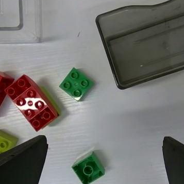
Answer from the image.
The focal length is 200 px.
(1) Distance of the yellow-green brick located at <0, 142> from the gripper fingertips in cm? No need to be exact. Say it as you would aloud.
Solution: Eighteen centimetres
(2) Report the distance the smoky grey tray located at <179, 36> lies ahead of the fingertips along the gripper's heading. Use cm. No need to be exact. Say it as you would aloud.
Solution: Seventeen centimetres
(3) Along the approach vector, what's the offset from the TCP to the upside-down green brick located at <88, 168> in cm? No need to be exact. Say it as you would aloud.
Solution: Four centimetres
